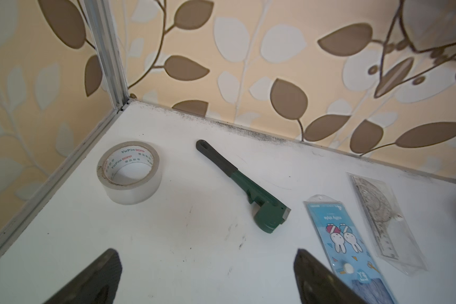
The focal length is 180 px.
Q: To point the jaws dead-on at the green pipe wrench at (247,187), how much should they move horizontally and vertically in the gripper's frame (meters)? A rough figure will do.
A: Right by 0.07 m / down by 0.11 m.
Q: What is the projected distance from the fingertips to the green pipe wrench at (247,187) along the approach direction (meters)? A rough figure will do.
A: 0.21 m.
